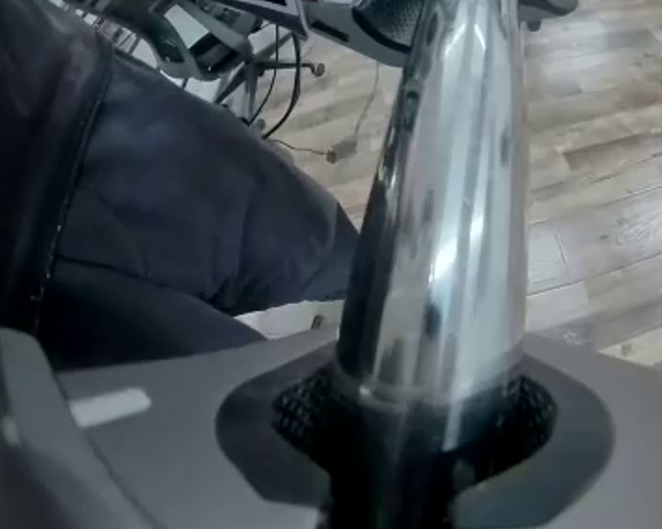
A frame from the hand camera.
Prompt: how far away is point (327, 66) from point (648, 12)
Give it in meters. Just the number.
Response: 1.608

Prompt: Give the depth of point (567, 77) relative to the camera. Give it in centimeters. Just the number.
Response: 59.7

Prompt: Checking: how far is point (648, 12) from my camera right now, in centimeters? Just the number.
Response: 35.3

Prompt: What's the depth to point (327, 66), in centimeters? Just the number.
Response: 115.3

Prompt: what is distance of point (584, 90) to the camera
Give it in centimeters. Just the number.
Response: 56.6

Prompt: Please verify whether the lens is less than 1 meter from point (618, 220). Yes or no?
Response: yes

